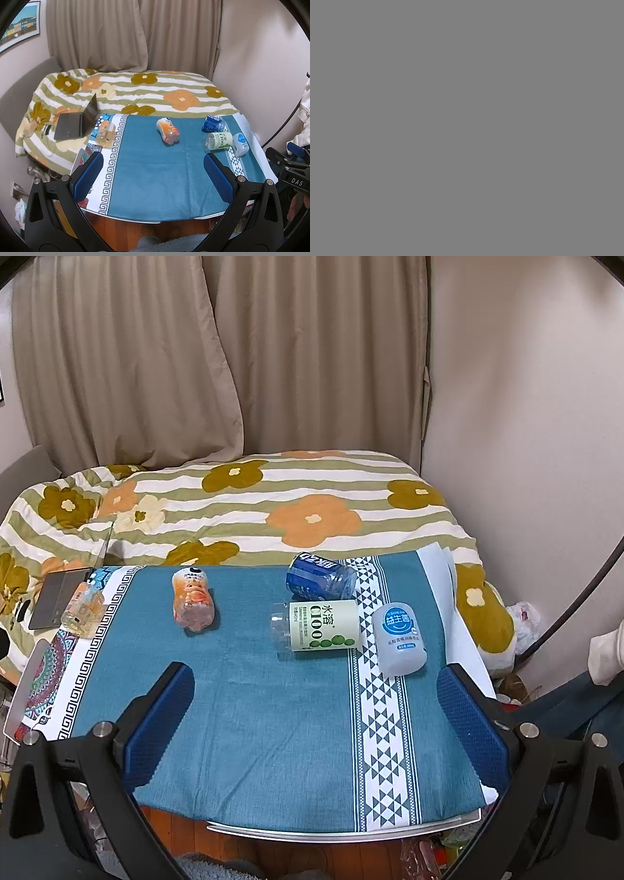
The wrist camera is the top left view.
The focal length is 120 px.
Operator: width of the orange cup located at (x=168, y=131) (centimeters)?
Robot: ~5.5 centimeters
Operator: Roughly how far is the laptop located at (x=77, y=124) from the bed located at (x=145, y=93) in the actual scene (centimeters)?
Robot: ~58.6 centimeters
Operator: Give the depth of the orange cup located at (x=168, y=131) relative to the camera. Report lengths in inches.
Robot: ~15.3 inches
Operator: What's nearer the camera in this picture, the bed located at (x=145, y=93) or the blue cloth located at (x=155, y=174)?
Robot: the blue cloth
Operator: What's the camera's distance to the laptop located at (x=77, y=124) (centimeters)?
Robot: ~71.3 centimeters
